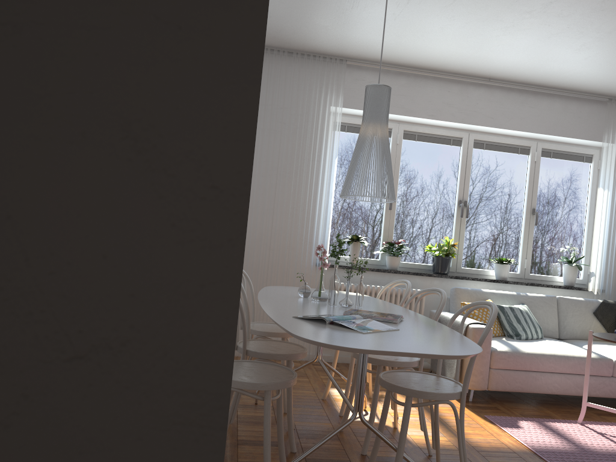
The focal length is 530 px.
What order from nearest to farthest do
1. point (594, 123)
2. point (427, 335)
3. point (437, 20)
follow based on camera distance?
1. point (427, 335)
2. point (437, 20)
3. point (594, 123)

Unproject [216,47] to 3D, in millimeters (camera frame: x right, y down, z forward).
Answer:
(-56, -118, 328)

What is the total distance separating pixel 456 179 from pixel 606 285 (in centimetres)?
184

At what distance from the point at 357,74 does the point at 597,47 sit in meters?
2.04

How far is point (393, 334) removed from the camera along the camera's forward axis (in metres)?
2.21

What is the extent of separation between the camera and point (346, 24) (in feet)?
14.2

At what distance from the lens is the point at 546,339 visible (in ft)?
15.6

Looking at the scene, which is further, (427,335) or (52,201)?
(427,335)

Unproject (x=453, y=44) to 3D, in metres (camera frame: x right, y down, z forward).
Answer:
(1.23, -1.66, 4.52)

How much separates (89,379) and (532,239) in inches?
231

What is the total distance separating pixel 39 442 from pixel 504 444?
345 cm

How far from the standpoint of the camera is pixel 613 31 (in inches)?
157

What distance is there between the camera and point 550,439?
343cm

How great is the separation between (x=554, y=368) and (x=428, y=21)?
9.48 ft

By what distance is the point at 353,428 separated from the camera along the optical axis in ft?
10.9

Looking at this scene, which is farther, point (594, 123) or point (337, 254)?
point (594, 123)

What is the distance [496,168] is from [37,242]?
18.9 ft

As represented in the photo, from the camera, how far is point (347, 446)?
9.86 feet

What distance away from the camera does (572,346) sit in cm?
451

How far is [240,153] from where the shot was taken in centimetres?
33

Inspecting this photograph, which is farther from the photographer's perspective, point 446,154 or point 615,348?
point 446,154

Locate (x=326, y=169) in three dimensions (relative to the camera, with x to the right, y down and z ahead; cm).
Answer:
(18, -67, 505)

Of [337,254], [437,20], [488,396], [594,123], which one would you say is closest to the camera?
[337,254]
